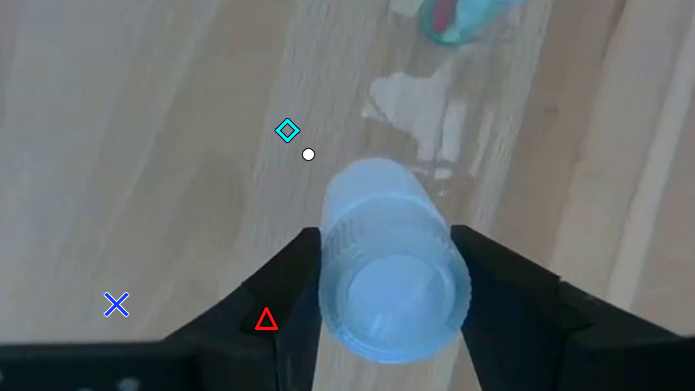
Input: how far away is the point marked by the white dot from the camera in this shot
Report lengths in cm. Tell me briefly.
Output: Maybe 16.2 centimeters.
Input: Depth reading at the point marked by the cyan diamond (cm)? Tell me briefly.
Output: I'd estimate 16.2 centimeters.
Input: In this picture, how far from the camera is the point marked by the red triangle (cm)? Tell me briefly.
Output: Approximately 6.4 centimeters.
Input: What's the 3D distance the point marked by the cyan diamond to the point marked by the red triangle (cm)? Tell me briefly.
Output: Estimated: 10.7 centimeters.
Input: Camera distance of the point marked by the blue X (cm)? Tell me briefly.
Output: That's 16.7 centimeters.
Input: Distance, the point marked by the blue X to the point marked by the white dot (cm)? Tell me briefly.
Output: Close to 9.4 centimeters.
